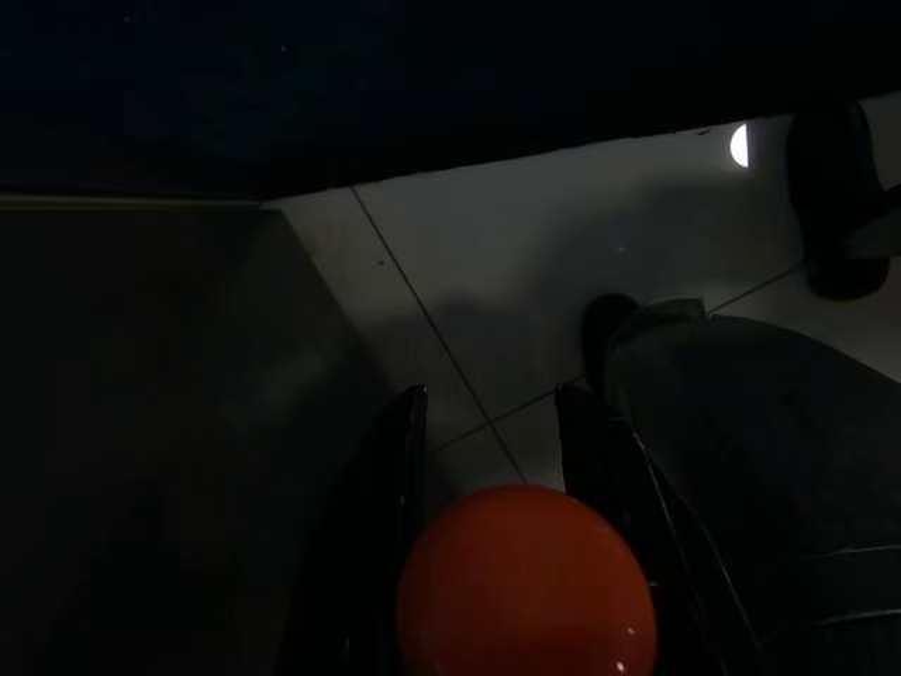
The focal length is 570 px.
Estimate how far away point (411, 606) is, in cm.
6.3
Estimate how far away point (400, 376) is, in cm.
68.7
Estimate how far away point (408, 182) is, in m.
0.620
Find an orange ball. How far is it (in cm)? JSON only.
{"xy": [521, 585], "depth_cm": 5.9}
